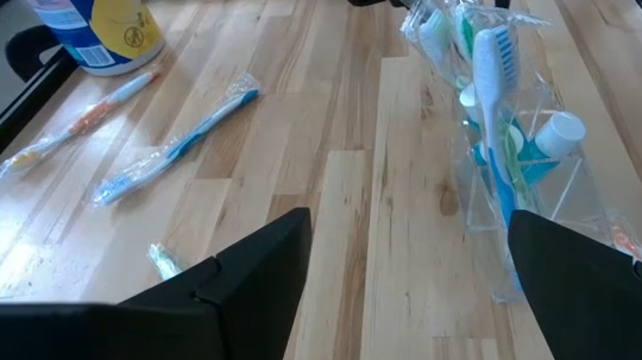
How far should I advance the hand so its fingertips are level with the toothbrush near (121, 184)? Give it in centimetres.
22.9 centimeters
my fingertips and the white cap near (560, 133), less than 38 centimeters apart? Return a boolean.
true
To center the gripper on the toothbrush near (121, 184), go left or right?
left
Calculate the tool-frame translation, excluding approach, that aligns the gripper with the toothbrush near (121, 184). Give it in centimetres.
left by 24.7 centimeters, then down by 8.2 centimeters
